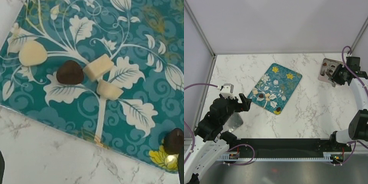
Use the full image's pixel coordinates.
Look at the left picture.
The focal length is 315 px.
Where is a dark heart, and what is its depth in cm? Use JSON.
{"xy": [69, 72], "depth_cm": 37.1}
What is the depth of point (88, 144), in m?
0.380
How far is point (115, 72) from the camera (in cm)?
41.5
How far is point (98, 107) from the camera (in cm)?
39.3
